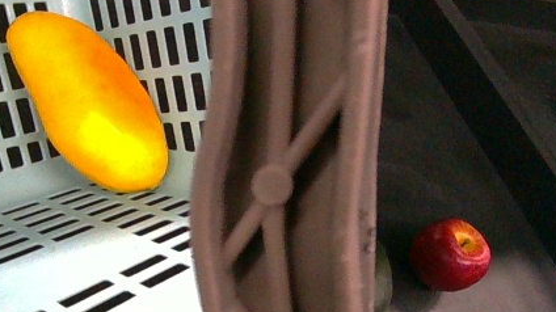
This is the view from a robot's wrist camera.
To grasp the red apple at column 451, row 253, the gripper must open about 8 cm.
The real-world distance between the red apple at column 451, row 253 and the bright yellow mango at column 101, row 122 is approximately 41 cm.
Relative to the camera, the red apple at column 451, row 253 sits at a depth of 55 cm.
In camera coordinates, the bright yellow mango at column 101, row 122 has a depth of 29 cm.
